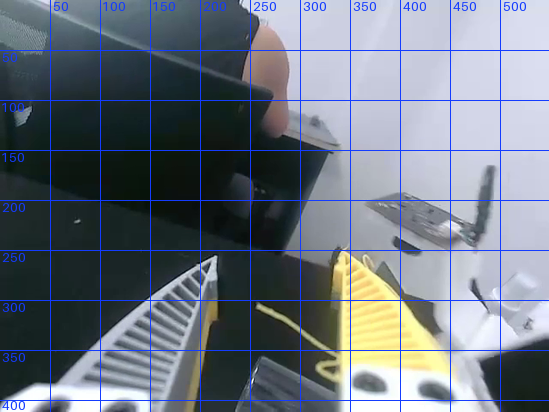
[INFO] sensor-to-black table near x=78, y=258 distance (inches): 14.5
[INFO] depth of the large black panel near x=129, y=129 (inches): 27.4
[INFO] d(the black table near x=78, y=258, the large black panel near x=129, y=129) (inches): 15.1
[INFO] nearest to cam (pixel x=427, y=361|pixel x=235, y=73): pixel x=427, y=361
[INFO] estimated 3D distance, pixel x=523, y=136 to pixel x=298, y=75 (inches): 37.9
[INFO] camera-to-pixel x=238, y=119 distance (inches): 27.5
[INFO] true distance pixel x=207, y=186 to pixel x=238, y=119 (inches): 6.2
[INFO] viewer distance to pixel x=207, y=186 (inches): 30.6
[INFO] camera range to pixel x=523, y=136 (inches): 37.2
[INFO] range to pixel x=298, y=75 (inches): 66.3
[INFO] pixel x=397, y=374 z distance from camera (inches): 3.0
